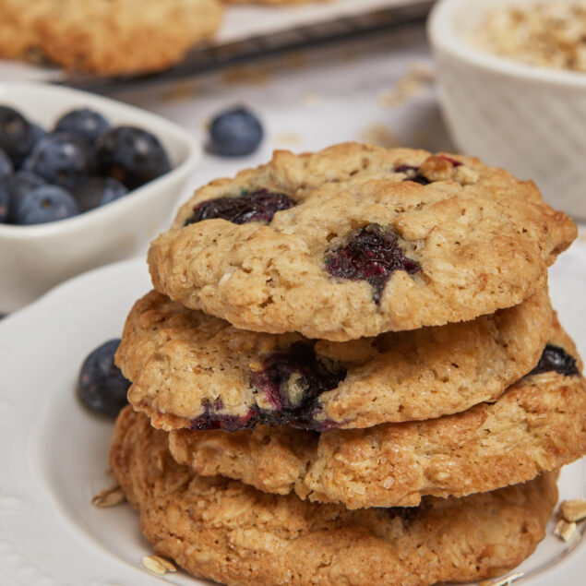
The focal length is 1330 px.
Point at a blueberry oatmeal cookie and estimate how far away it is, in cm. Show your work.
Location: (319, 371)
Edges: (124, 371), (537, 360)
Apparent size = √((537 - 124)² + (371 - 360)²) = 413 px
Actual size ≈ 6.5 cm
Distance = focal length · actual size / apparent size = 1330 · 6.5 / 413 = 20.9 cm
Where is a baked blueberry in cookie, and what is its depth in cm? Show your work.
Location: (281, 393)
Edges: (193, 428), (340, 365)
Apparent size = √((340 - 193)² + (428 - 365)²) = 160 px
Actual size ≈ 2.5 cm
Distance = focal length · actual size / apparent size = 1330 · 2.5 / 160 = 20.8 cm
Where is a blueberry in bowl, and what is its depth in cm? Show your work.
Location: (131, 156)
Edges: (96, 145), (170, 168)
Apparent size = √((170 - 96)² + (168 - 145)²) = 77 px
Actual size ≈ 1.8 cm
Distance = focal length · actual size / apparent size = 1330 · 1.8 / 77 = 31.1 cm
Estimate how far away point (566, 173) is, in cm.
32.9
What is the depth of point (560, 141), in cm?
32.4
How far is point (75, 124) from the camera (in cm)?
33.4
